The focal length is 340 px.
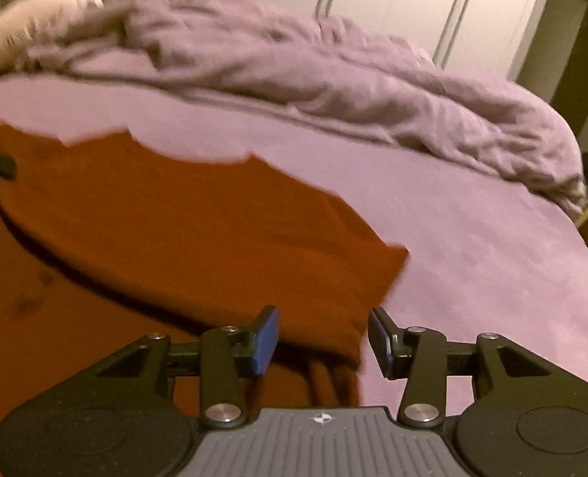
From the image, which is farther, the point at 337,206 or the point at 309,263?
the point at 337,206

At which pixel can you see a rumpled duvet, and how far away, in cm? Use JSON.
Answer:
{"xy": [318, 80], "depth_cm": 53.2}

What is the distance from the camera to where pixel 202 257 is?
246 mm

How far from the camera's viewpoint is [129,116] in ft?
1.503

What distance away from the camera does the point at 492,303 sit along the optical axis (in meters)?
0.277

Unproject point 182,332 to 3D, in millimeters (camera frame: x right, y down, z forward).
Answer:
(-69, 58, 194)

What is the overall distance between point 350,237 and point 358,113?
32.1 cm

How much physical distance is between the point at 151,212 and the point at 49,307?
0.417ft

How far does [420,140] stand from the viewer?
1.794 ft

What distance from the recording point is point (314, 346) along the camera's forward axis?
19.0cm

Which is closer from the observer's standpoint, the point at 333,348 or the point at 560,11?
the point at 333,348

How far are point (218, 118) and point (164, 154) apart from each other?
0.487ft

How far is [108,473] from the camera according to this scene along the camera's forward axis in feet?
0.123

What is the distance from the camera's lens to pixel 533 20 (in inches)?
52.26

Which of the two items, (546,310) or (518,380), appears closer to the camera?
(518,380)

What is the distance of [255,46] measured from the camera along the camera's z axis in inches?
22.24

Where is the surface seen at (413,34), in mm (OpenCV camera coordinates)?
(704, -1257, 1694)
